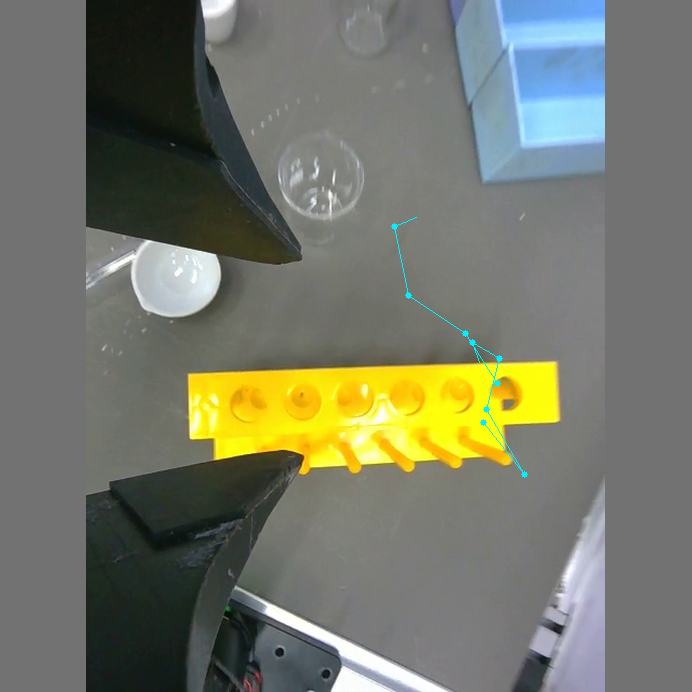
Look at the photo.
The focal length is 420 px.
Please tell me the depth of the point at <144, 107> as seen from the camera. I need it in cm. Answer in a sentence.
The point at <144, 107> is at a depth of 6.0 cm.
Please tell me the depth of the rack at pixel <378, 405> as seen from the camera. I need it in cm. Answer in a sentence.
The rack at pixel <378, 405> is at a depth of 25.5 cm.
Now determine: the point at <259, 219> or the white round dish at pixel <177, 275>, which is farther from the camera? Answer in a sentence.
Of the point at <259, 219> and the white round dish at pixel <177, 275>, the one sitting further away is the white round dish at pixel <177, 275>.
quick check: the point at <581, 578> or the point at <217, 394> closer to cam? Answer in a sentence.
Between the point at <217, 394> and the point at <581, 578>, the nearer to the camera turns out to be the point at <217, 394>.
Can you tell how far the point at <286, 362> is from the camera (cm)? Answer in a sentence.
The distance from the camera to the point at <286, 362> comes out to 34.3 cm.
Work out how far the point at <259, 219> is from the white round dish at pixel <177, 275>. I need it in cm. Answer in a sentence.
Between the point at <259, 219> and the white round dish at pixel <177, 275>, the distance is 24.4 cm.
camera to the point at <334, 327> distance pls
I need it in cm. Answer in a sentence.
Seen from the camera, the point at <334, 327> lies at a depth of 34.9 cm.
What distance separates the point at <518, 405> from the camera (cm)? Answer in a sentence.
Seen from the camera, the point at <518, 405> lies at a depth of 26.5 cm.
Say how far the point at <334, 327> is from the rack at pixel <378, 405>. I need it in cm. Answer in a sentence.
The segment joining the point at <334, 327> and the rack at pixel <378, 405> has a length of 11.1 cm.
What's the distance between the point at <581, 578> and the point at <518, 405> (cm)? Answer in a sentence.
The Euclidean distance from the point at <581, 578> to the point at <518, 405> measures 24.1 cm.
